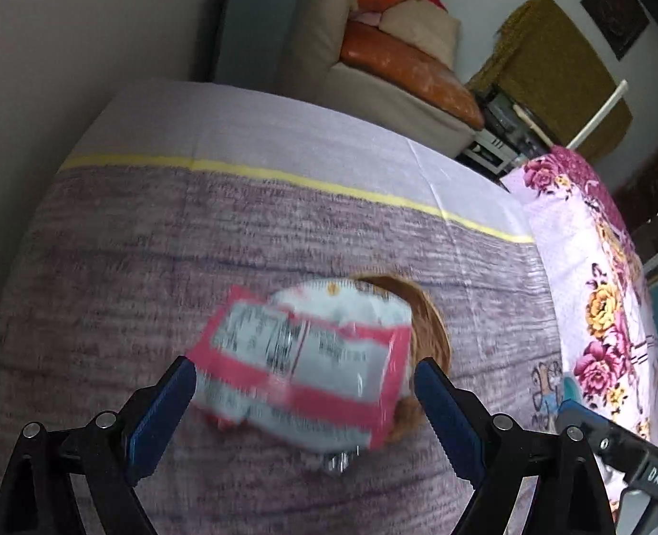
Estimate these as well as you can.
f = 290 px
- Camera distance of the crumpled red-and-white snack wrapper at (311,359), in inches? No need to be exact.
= 5
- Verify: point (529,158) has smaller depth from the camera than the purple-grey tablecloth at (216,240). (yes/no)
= no
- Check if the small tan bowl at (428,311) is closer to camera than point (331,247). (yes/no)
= yes
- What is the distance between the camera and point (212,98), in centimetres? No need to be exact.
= 26
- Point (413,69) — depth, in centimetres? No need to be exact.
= 87
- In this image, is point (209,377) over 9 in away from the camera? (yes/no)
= no
